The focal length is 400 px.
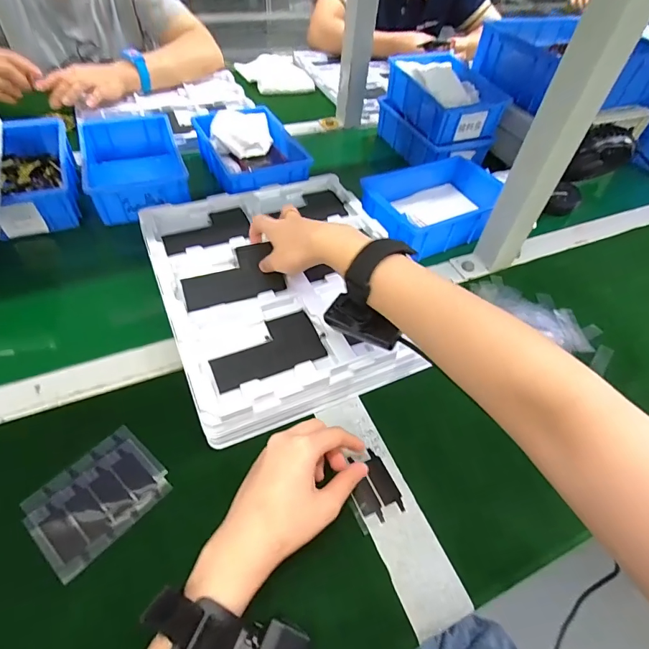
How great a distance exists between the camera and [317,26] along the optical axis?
1.007 m

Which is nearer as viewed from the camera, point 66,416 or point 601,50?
point 601,50

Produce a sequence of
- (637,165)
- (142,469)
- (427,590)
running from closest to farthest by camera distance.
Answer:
1. (427,590)
2. (142,469)
3. (637,165)

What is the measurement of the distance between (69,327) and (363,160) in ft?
2.080

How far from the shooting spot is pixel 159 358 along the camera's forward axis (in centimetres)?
41.9

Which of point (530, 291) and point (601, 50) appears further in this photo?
point (530, 291)

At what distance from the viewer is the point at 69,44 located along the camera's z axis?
0.848m

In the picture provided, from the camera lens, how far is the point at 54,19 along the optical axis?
0.819m

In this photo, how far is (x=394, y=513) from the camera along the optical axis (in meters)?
0.347

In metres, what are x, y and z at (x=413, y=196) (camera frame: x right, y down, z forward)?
(0.148, -0.212, 0.670)

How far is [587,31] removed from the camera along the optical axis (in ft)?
1.203

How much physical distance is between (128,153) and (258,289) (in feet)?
1.334

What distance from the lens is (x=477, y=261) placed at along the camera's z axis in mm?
561

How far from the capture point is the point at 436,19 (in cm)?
114.2

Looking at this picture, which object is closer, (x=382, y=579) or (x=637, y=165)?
(x=382, y=579)

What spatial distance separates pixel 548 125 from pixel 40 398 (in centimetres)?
57.9

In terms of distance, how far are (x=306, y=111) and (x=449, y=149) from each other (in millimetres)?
396

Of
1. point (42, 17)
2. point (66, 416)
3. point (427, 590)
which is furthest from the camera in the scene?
point (42, 17)

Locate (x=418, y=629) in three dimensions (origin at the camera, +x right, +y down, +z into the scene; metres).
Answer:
(0.069, 0.223, 0.296)

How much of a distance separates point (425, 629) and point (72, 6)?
115.6 cm

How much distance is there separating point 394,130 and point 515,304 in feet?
1.357

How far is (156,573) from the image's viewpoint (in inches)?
12.61

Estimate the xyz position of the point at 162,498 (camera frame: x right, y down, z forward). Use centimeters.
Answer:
(-13.5, 14.6, 33.9)
